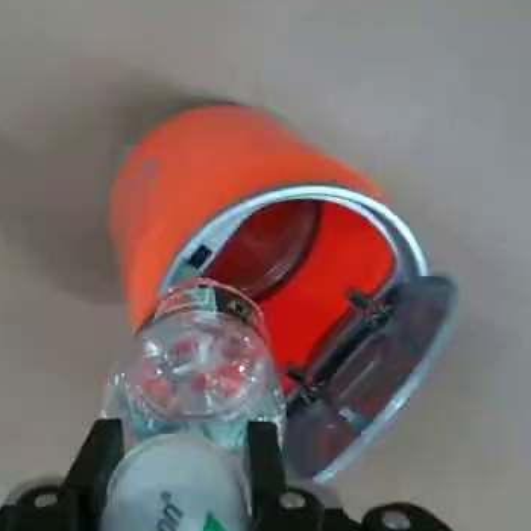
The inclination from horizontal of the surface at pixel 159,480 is 55°.
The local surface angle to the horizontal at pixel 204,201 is 82°.
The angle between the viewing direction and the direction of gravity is 30°.
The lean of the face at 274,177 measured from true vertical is 16°.
